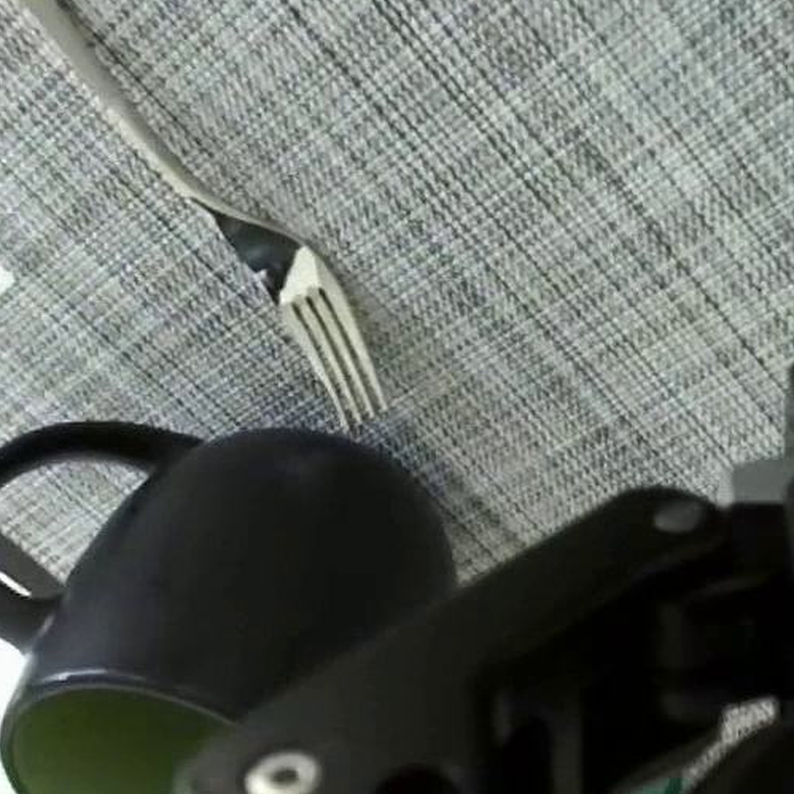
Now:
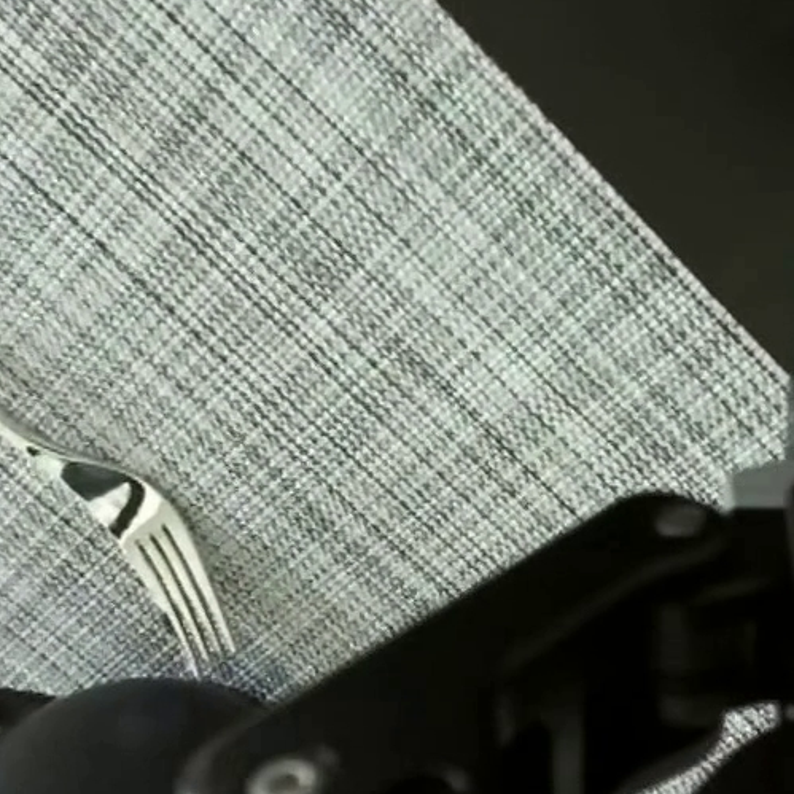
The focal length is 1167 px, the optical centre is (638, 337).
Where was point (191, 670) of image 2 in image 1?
[332, 424]
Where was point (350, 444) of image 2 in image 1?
[514, 227]
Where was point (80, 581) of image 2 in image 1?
[226, 335]
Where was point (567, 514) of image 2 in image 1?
[711, 312]
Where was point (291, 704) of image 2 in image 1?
on the gripper
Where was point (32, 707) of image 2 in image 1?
[180, 446]
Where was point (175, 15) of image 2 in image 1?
out of view
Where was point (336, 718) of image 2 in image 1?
on the gripper
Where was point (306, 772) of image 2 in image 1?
on the gripper
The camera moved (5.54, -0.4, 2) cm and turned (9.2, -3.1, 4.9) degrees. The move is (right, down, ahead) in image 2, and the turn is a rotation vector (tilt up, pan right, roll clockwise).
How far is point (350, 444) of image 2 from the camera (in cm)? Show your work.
Match in image 1: (514, 227)
Lens distortion: small
With the camera's turn undone = (514, 227) rotated by (-9.2, 3.1, -4.9) degrees = (577, 423)
Disparity in x = 577 − 350 = 227 px
Pixels from centre = 577 − 638 = -61 px
Depth = (focal length × move right − pixels from centre × move ahead) ÷ disparity = (1167 × 5.54 − (-61) × 2) ÷ 227 = (6465.18 − (-122)) ÷ 227 = 6587.18 ÷ 227 = 29.0 cm
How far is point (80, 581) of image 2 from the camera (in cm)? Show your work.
Match in image 1: (226, 335)
Lens distortion: small
With the camera's turn undone = (226, 335) rotated by (-9.2, 3.1, -4.9) degrees = (300, 555)
Disparity in x = 300 − 80 = 220 px
Pixels from centre = 300 − 638 = -338 px
Depth = (focal length × move right − pixels from centre × move ahead) ÷ disparity = (1167 × 5.54 − (-338) × 2) ÷ 220 = (6465.18 − (-676)) ÷ 220 = 7141.18 ÷ 220 = 32.5 cm
